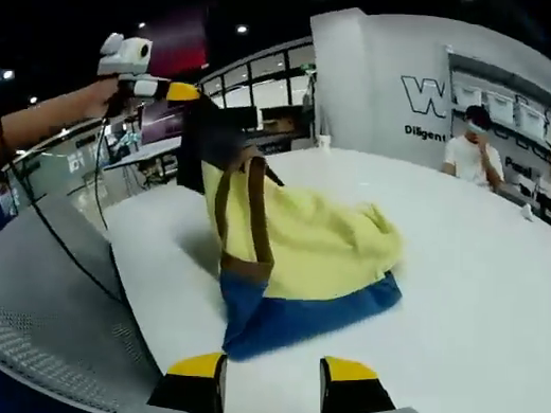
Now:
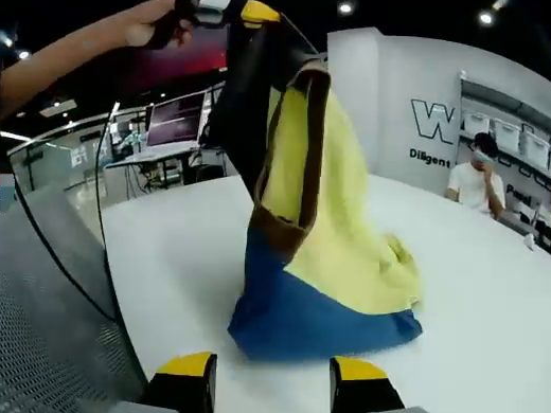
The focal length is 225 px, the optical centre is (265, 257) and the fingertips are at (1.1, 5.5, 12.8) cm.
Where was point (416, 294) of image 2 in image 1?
[394, 260]
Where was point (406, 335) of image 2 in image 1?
[384, 302]
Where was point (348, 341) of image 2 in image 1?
[328, 322]
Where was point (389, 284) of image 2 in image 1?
[361, 261]
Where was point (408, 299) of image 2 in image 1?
[380, 270]
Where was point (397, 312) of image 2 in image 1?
[372, 284]
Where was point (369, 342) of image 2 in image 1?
[349, 317]
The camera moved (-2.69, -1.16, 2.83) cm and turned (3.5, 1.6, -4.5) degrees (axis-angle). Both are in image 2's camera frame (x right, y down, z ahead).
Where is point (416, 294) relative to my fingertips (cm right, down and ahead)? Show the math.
In image 1: (394, 260)
Lens distortion: too large to triangulate
Depth ≈ 23.3 cm
Right of the camera ≈ 18.9 cm
Down from the camera ≈ 4.7 cm
From the fingertips = (right, down, depth) - fingertips = (18.9, 4.7, 23.3) - (1.1, 5.5, 12.8) = (17.8, -0.8, 10.5) cm
Would the fingertips close on that exact spot? no
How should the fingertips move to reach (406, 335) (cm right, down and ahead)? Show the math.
In image 1: (384, 302)
Lens distortion: too large to triangulate
Depth ≈ 18.1 cm
Right of the camera ≈ 13.8 cm
Down from the camera ≈ 7.6 cm
From the fingertips = (right, down, depth) - fingertips = (13.8, 7.6, 18.1) - (1.1, 5.5, 12.8) = (12.7, 2.1, 5.3) cm
Would the fingertips close on that exact spot? no
